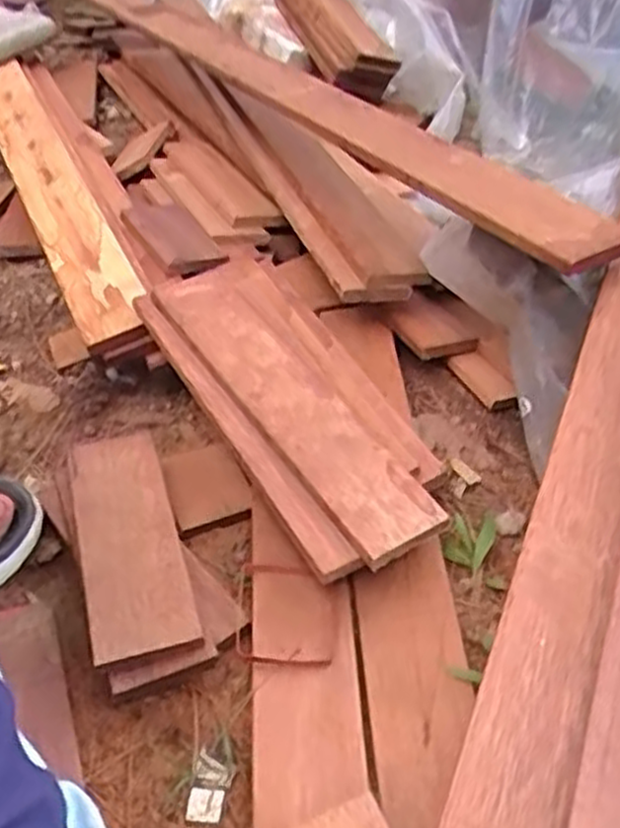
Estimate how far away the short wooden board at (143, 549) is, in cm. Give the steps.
Edges: (97, 440), (150, 654)
Physical size ≈ 15.0 cm
Size in the image = √((150 − 97)² + (654 − 440)²) = 220 px
Focal length ≈ 790 px
Depth = focal length × physical size / size in the image = 790 × 15.0 / 220 = 53.9 cm
